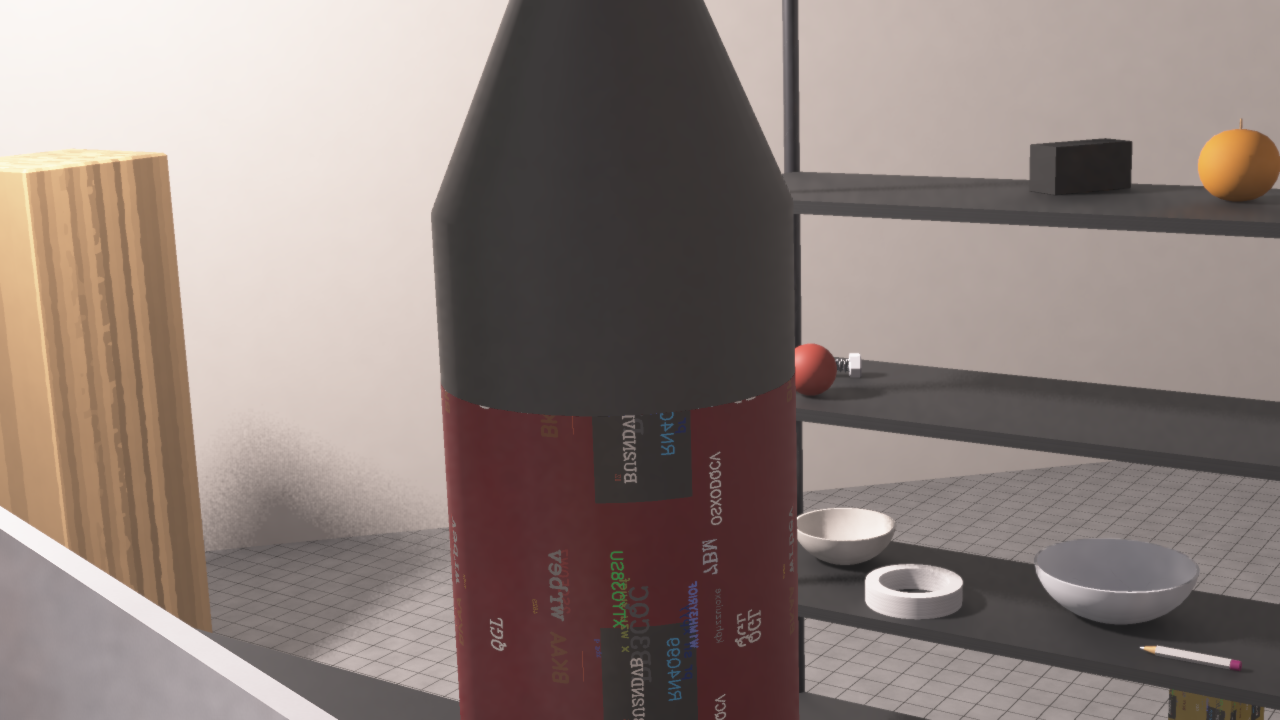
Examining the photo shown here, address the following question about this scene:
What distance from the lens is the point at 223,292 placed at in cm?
332.3

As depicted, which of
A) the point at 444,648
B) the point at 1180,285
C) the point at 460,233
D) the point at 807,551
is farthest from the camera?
the point at 1180,285

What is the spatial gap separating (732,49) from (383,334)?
37.11 inches

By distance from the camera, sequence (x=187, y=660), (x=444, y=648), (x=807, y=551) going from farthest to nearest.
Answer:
1. (x=444, y=648)
2. (x=807, y=551)
3. (x=187, y=660)

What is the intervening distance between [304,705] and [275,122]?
3028 millimetres

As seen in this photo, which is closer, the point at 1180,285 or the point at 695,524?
the point at 695,524

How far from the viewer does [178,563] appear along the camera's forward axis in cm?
248.0

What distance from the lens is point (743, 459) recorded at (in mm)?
328

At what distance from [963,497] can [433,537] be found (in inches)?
45.71

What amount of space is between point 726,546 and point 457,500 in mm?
57

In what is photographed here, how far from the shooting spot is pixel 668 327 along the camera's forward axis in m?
0.314

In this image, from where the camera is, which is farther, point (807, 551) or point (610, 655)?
point (807, 551)

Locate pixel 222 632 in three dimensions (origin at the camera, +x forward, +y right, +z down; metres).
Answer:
(2.983, -0.758, 0.495)

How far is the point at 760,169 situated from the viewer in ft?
1.073

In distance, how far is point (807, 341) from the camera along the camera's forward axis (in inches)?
142.63

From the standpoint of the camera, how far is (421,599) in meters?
3.114

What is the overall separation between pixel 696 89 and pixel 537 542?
0.094 metres

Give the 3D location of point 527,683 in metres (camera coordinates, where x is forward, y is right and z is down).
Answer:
(0.335, -0.023, 0.066)

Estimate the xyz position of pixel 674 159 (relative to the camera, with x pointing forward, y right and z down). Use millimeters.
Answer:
(313, 7, -38)

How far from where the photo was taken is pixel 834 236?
11.763 ft

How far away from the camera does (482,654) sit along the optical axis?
0.343m

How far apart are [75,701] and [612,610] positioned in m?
0.223
